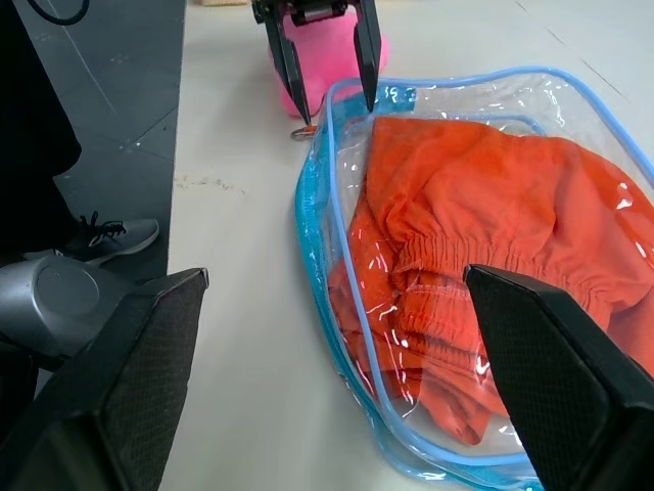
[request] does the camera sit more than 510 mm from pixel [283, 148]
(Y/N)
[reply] N
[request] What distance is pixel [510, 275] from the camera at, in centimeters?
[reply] I'd estimate 8.7 cm.
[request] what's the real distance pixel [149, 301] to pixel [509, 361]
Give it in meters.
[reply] They're about 0.071 m apart.
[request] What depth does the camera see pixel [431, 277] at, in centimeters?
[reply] Its depth is about 19.9 cm.
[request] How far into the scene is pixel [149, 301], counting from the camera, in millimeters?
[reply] About 73 mm from the camera.
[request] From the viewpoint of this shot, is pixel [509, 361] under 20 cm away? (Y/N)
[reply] Y
